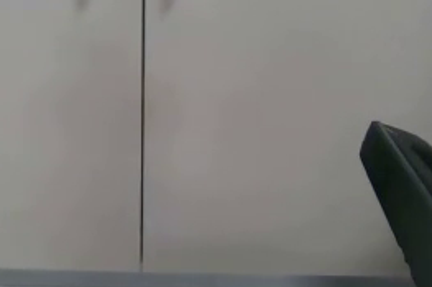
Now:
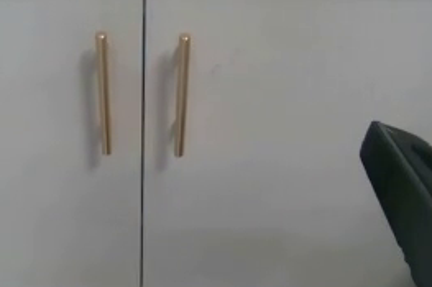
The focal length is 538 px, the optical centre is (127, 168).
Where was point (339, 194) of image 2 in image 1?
[387, 44]
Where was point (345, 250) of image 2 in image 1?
hidden
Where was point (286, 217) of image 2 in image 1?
[320, 80]
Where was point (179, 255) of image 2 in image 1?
[188, 138]
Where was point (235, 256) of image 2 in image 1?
[256, 140]
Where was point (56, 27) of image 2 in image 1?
out of view
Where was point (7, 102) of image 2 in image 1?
out of view
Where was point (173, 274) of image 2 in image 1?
[180, 167]
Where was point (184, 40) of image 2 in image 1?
out of view
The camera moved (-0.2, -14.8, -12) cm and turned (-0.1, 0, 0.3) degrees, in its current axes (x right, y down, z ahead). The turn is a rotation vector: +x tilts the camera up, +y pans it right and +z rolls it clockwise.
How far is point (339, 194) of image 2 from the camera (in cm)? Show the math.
Match in image 1: (387, 44)
Lens distortion: small
With the camera's turn undone = (387, 44) rotated by (0.1, 0, -0.3) degrees = (386, 42)
Disparity in y = 42 - 194 = -152 px
Pixels from centre = 42 - 168 = -126 px
Depth = (focal length × move down - pixels from centre × move ahead) / disparity = (538 × (-14.8) - (-126) × (-12)) / (-152) = (-7962.4 - 1512) / (-152) = -9474.4 / (-152) = 62.3 cm
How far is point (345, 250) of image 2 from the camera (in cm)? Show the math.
Match in image 1: hidden, so can't triangulate
Estimated depth ≈ 68.4 cm
